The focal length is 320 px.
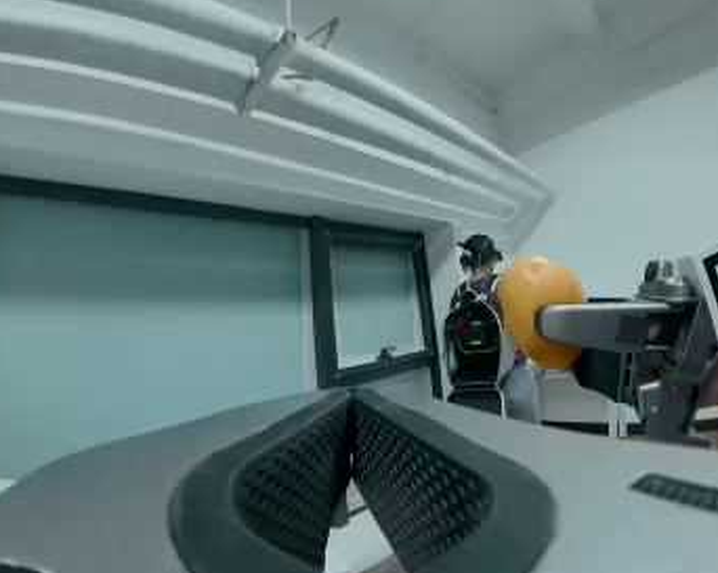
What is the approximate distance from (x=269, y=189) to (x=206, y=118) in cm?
42.6

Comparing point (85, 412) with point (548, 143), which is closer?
point (85, 412)

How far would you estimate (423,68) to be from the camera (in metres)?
2.20

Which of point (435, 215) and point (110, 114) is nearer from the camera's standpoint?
point (110, 114)

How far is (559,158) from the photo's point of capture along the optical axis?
2463 millimetres

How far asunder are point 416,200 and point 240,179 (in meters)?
1.21

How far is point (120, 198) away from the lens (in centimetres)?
120.0

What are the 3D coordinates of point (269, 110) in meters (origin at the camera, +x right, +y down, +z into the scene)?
(-0.357, -0.694, 1.102)

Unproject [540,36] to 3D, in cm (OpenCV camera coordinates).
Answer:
(167.0, -216.6, 207.0)

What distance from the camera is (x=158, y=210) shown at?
1333 mm

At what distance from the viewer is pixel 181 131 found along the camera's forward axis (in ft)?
3.70

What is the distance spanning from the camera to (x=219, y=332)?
4.939 ft

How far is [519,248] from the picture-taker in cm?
285.1

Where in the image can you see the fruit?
(532,309)

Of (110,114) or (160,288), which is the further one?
(160,288)

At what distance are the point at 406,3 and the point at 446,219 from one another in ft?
5.50

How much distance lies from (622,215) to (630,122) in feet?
2.60

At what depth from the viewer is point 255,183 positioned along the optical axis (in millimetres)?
1324
